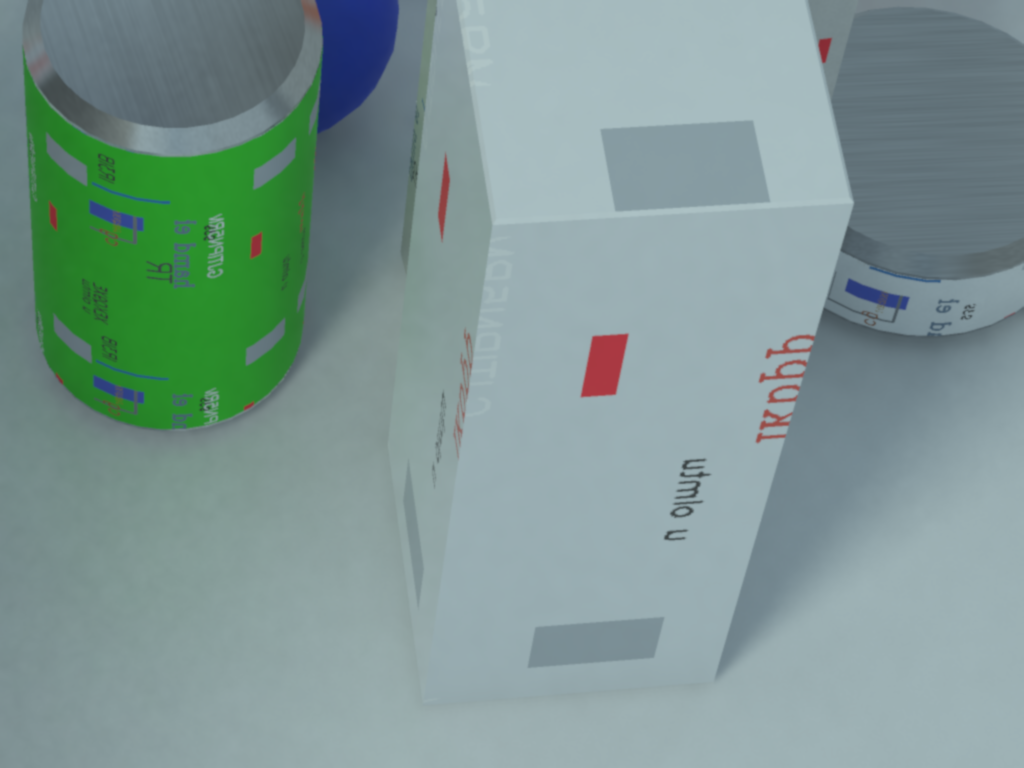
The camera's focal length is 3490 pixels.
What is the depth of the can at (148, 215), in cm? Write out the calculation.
True size ≈ 6.4 cm
Endpoints: (31, 215), (310, 215)
Apparent size = 310 - 31 = 279 px
Distance = focal length * true size / apparent size = 3490 * 6.4 / 279 = 80.1 cm
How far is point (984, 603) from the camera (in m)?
0.848
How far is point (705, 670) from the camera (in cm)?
82.3
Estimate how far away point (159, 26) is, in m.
0.767
